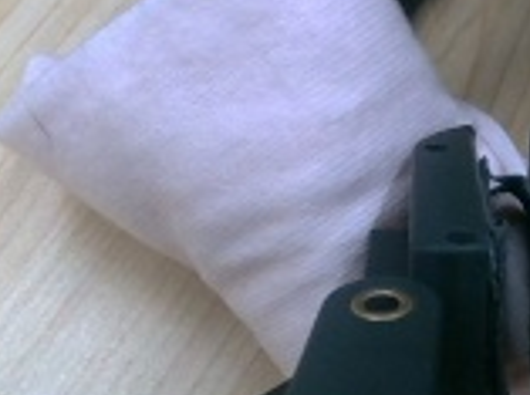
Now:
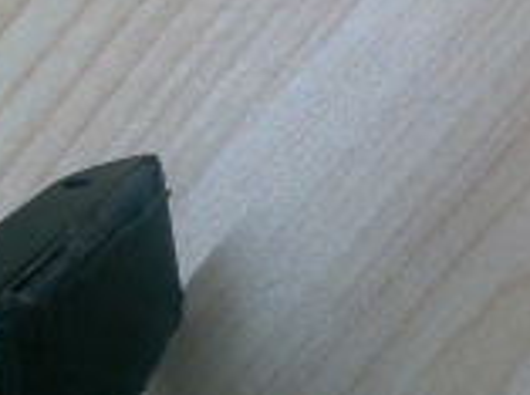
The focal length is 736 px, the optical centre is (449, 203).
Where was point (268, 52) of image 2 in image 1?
out of view
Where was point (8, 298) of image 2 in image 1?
on the gripper
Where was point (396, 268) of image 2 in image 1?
out of view
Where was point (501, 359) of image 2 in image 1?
out of view
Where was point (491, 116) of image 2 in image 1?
out of view
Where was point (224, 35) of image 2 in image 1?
out of view
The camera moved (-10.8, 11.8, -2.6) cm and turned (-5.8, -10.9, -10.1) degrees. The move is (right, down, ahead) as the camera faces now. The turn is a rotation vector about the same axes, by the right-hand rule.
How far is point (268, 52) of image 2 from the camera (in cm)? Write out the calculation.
Same point in image 1: out of view, so can't triangulate
Depth ≈ 11.4 cm
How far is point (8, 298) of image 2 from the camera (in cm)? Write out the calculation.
Same point in image 1: it moves with the camera, so can't triangulate
Depth ≈ 6.0 cm
